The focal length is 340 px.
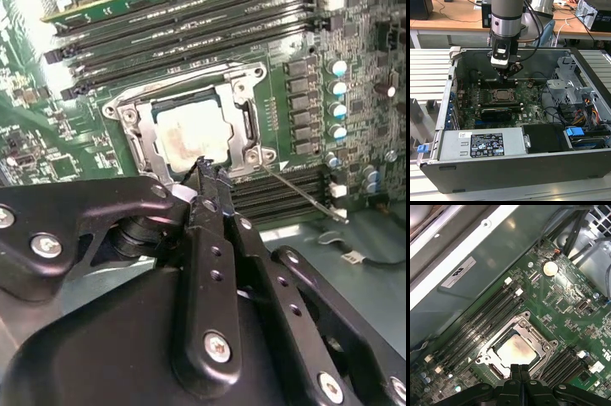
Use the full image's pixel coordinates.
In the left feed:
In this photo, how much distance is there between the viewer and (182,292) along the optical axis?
0.253 feet

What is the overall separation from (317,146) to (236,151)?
56mm

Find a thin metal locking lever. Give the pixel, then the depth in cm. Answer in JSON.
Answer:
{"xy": [303, 193], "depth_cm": 24.6}

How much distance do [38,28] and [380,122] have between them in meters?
0.216

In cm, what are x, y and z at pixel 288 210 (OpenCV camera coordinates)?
(6.4, 0.6, 25.5)

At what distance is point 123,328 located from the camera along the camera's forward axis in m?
0.064

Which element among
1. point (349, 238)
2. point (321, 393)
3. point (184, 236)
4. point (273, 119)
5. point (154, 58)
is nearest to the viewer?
point (321, 393)

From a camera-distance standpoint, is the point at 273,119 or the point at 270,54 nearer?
the point at 270,54

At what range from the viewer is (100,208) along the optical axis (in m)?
0.088

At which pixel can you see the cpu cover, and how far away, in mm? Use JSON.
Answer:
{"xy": [239, 106], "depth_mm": 210}

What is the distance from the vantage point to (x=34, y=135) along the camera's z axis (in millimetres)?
213

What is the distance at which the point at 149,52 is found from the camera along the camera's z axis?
0.622 ft

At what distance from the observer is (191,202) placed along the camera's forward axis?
0.124 m

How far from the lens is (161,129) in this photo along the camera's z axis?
208 mm

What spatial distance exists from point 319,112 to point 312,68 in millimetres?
29

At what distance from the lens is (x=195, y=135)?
212 millimetres

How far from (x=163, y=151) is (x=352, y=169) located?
0.434 feet

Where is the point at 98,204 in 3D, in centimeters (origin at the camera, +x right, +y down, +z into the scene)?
(-2.8, 0.0, 8.9)

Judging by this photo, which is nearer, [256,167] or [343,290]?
[343,290]
